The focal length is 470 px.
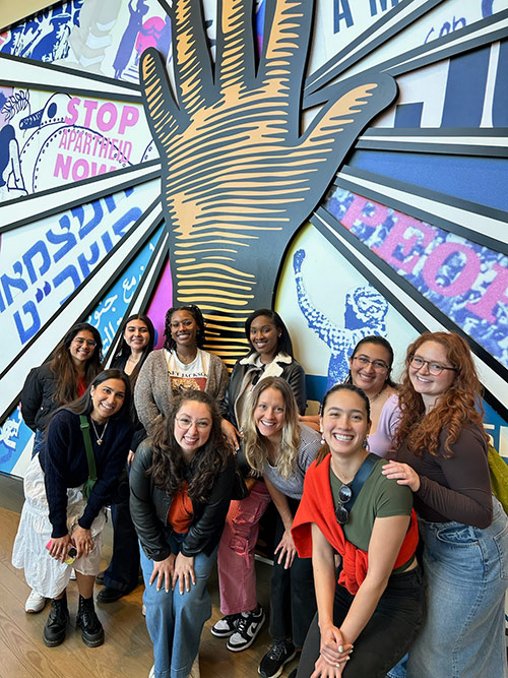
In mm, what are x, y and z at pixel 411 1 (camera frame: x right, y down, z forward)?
(740, -1580, 2205)

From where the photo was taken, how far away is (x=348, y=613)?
1.36 metres

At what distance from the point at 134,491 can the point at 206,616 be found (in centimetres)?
57

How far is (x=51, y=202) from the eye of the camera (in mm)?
3852

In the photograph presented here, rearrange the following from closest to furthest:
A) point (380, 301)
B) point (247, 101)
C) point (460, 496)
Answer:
point (460, 496) < point (380, 301) < point (247, 101)

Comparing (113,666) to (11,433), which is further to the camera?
(11,433)

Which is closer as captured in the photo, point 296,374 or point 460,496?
point 460,496

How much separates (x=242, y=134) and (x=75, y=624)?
2.71 meters

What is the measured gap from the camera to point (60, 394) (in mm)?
2652

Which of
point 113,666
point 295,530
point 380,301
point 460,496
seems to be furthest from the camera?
point 380,301

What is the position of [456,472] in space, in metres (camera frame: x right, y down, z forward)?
(0.57, 0.37, 1.32)

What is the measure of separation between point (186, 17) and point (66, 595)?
11.2ft

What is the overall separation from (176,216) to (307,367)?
1.36m

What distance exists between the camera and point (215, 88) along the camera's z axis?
292cm

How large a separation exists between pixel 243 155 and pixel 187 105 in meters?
0.61

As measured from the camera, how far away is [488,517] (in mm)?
1299

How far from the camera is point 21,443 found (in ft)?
12.8

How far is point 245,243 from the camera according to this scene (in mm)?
2816

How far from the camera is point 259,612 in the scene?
7.11ft

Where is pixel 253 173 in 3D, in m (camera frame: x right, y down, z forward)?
(0.00, -0.98, 2.77)

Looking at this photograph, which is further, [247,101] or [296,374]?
[247,101]

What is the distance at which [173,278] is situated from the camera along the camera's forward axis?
3139mm

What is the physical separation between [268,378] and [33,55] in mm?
3832
